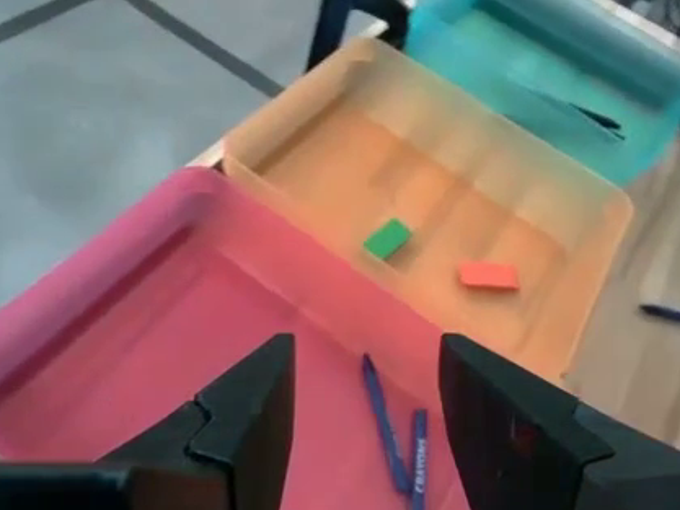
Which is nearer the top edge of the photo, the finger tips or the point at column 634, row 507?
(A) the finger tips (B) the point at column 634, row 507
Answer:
A
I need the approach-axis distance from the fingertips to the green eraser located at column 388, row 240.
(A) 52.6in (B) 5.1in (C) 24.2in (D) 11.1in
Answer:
D
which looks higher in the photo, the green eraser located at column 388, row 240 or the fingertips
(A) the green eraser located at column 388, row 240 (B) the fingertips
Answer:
A
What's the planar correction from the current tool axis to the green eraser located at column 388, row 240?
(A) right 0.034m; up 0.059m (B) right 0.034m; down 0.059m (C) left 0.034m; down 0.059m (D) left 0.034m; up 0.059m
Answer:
B
